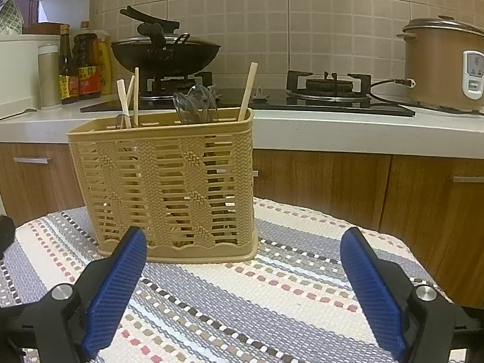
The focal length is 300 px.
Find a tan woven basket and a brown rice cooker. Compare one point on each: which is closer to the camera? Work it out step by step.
Tan woven basket: at (168, 177), depth ≈ 26.5 cm
Brown rice cooker: at (446, 51), depth ≈ 59.8 cm
Comparison: 26.5 < 59.8
Closer: tan woven basket
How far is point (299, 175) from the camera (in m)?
0.502
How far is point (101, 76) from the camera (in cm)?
100.2
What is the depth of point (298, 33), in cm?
96.3
